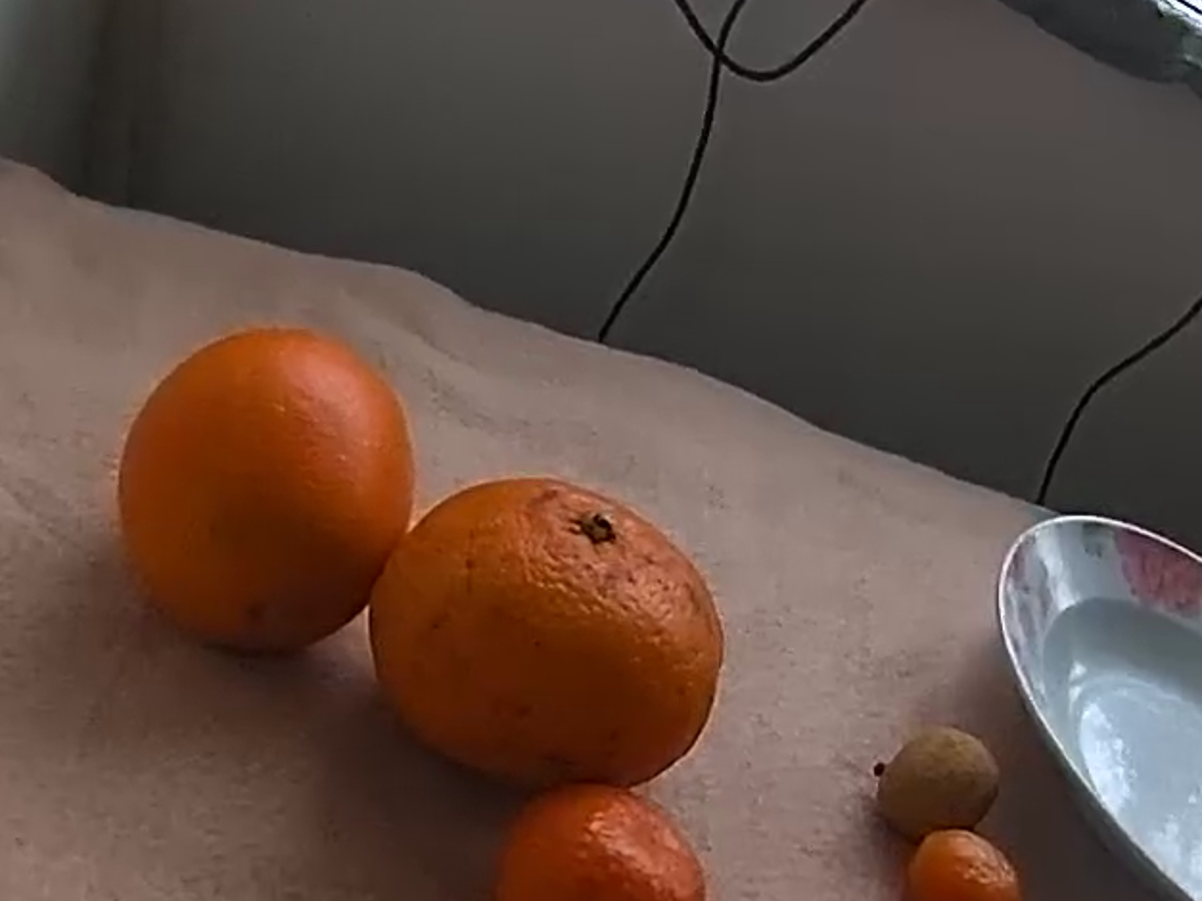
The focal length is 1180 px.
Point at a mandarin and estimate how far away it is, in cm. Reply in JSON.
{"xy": [601, 888], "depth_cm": 20.0}
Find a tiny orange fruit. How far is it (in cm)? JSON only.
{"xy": [959, 875], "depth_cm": 23.9}
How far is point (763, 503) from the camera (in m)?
0.35
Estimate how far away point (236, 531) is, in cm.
22.9
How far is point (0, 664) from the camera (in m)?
0.23
